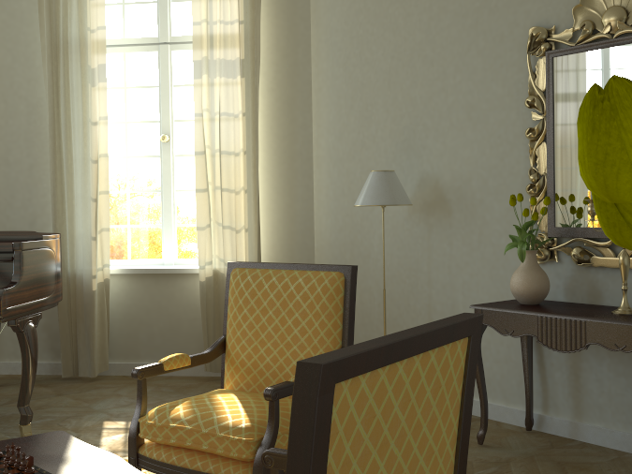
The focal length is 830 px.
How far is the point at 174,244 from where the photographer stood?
22.6 feet

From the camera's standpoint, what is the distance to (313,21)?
637 cm

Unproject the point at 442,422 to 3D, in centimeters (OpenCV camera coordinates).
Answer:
(26, 38, 173)

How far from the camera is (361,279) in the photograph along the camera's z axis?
6.05m

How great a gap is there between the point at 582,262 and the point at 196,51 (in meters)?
3.31

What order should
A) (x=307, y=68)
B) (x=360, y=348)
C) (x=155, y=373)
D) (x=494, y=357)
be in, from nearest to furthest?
(x=360, y=348)
(x=155, y=373)
(x=494, y=357)
(x=307, y=68)

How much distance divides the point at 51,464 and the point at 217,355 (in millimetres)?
1027

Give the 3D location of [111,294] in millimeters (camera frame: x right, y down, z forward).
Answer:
(-1643, 463, 6643)

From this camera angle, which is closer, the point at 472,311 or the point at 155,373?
the point at 155,373

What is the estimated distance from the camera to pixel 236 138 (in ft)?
20.6

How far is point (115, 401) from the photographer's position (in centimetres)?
575

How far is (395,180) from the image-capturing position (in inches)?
209

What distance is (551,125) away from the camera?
15.4 ft

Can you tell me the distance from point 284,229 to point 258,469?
3.71 metres

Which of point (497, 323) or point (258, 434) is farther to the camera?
point (497, 323)

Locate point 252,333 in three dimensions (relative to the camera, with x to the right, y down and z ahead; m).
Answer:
(-0.27, 0.41, 3.54)

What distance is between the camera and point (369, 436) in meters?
1.46

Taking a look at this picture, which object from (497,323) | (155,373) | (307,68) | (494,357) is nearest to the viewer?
(155,373)

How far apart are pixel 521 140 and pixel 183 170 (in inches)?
119

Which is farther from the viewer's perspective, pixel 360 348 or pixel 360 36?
pixel 360 36

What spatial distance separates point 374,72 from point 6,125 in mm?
3062

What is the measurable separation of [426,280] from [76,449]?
3125 millimetres

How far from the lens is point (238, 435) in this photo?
292 cm
